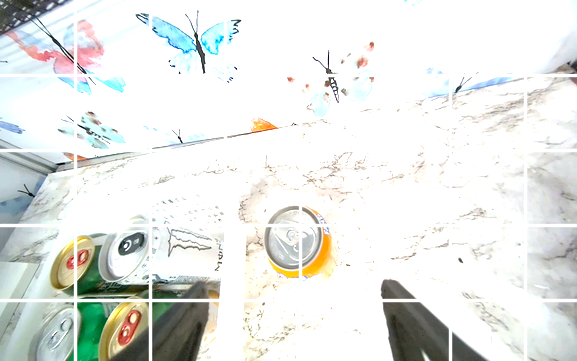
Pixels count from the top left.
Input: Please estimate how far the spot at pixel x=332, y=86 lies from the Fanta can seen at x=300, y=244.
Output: roughly 263 millimeters
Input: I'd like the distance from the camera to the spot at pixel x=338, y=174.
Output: roughly 322 millimeters
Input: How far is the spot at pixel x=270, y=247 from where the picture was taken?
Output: roughly 180 millimeters
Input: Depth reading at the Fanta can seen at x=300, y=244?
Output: roughly 175 millimeters
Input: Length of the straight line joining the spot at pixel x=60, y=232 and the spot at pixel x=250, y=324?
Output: roughly 274 millimeters
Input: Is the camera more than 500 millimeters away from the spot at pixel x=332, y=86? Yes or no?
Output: no
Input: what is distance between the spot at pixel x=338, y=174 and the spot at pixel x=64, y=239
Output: roughly 384 millimeters
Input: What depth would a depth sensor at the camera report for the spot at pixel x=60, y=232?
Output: roughly 265 millimeters
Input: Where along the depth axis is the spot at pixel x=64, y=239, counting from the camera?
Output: roughly 262 millimeters
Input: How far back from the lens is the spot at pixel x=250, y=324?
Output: roughly 261 millimeters
